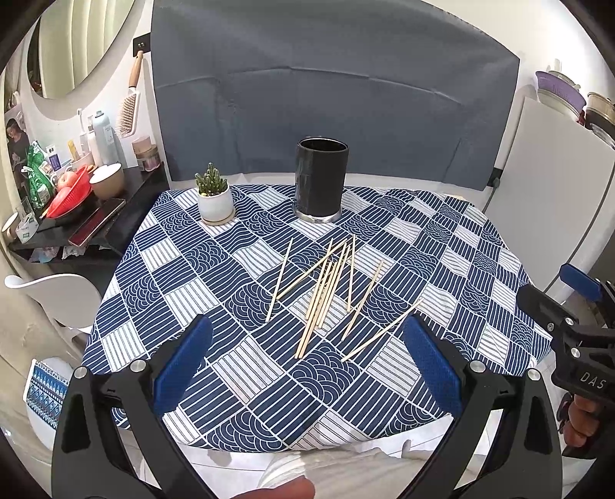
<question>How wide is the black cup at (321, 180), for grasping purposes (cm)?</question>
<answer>10.1</answer>
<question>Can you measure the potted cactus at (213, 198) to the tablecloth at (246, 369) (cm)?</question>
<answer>32.4</answer>
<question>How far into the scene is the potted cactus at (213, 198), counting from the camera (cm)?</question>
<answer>43.8</answer>
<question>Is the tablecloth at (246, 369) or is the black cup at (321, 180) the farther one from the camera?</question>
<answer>black cup</answer>
